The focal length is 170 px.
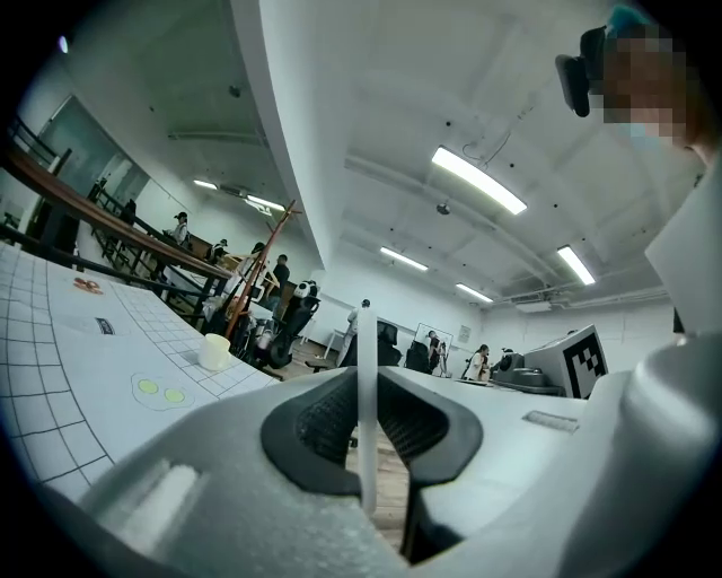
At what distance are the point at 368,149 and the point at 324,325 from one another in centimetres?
404.1

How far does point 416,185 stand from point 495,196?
1416 mm

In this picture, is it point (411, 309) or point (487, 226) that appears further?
point (411, 309)

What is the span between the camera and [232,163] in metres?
3.117

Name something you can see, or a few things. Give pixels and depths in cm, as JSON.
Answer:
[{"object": "white straw", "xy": [368, 406], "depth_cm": 8.4}]

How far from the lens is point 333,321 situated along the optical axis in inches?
177.41

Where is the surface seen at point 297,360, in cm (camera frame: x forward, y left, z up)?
(279.4, 117.6, -133.9)

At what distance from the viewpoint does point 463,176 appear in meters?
1.458

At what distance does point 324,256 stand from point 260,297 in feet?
6.709

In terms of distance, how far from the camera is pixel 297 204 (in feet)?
6.549

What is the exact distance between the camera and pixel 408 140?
1885 mm

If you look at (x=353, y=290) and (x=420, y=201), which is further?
(x=353, y=290)

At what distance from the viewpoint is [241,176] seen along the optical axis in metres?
3.588

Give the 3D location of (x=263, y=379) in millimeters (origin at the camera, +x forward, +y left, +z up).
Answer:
(507, 351, -332)

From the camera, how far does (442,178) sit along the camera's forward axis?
2287mm

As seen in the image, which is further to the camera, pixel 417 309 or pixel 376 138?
pixel 417 309

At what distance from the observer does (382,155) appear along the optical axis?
2271 millimetres

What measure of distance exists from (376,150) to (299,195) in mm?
1461
